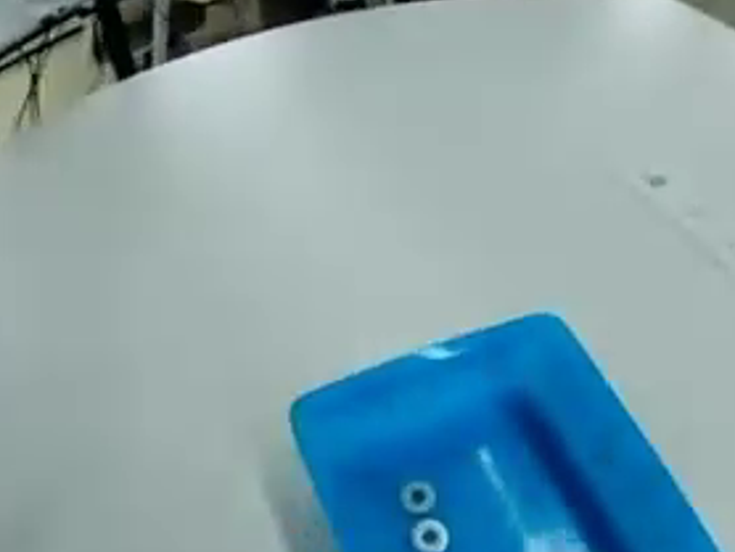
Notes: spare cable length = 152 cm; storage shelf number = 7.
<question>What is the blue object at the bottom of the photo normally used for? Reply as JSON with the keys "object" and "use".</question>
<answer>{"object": "blue tray", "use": "holding or sorting small items"}</answer>
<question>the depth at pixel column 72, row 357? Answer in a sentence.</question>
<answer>The distance between the camera and pixel column 72, row 357 comes out to 31 cm.</answer>
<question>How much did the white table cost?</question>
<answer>Can't tell from the photo.</answer>
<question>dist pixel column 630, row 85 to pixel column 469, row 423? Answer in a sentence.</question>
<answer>The straight-line distance between pixel column 630, row 85 and pixel column 469, row 423 is 45 cm.</answer>
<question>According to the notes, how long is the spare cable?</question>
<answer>152 cm</answer>
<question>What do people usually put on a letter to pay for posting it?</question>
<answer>A postage stamp</answer>
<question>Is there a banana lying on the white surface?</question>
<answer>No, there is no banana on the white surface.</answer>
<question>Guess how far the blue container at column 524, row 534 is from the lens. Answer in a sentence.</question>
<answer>In camera coordinates, the blue container at column 524, row 534 has a depth of 21 cm.</answer>
